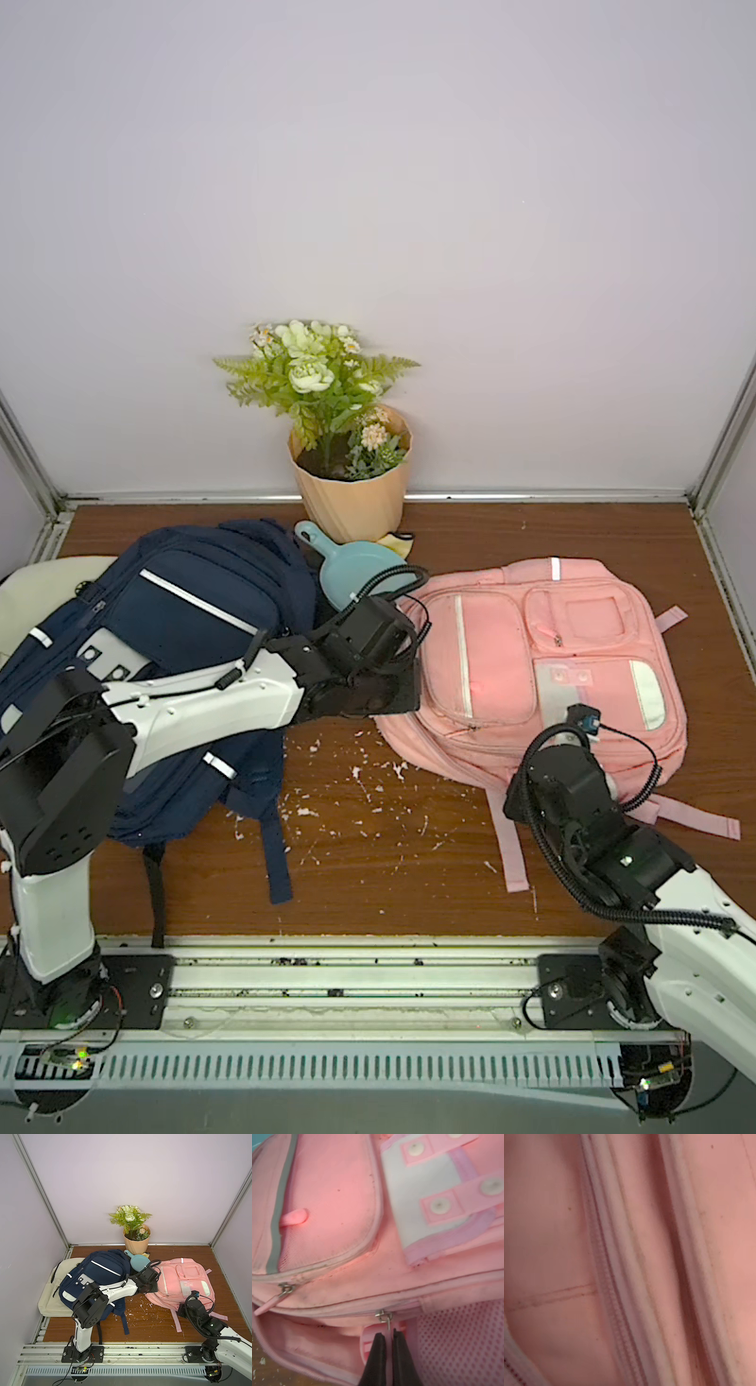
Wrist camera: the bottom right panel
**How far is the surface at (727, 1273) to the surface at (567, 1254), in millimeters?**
About 51 millimeters.

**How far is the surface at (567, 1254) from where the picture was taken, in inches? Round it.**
About 4 inches.

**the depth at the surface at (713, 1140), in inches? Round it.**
About 4 inches.

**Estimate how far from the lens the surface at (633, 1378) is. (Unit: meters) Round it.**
About 0.09 meters.

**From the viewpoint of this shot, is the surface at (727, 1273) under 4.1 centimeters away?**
No.

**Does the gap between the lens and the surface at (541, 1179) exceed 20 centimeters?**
No.

